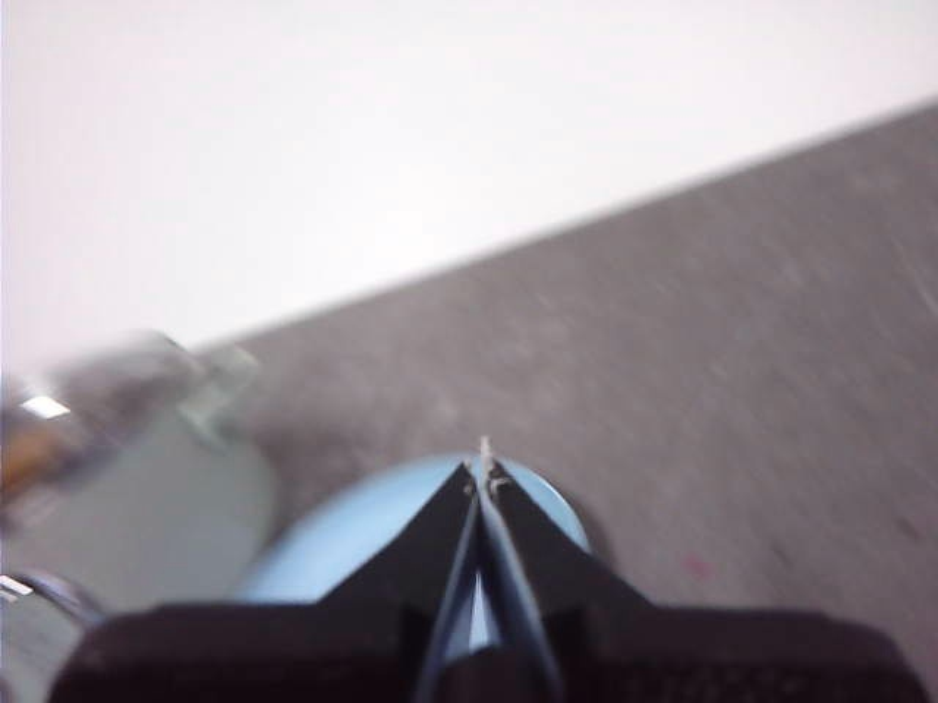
[request] From the hand camera, give the plate at (353, 535)'s vertical offset from the gripper centerline. Report lengths in mm.
[reply] 180 millimetres down in the tool frame.
[request] If I wanted my jaws lined up with the plate at (353, 535), how far would I slide sideways, in mm?
[reply] Approximately 77 millimetres to the left.
[request] How far away along the pointing direction is the plate at (353, 535) from the gripper fingertips, in mm?
[reply] Something like 220 millimetres.
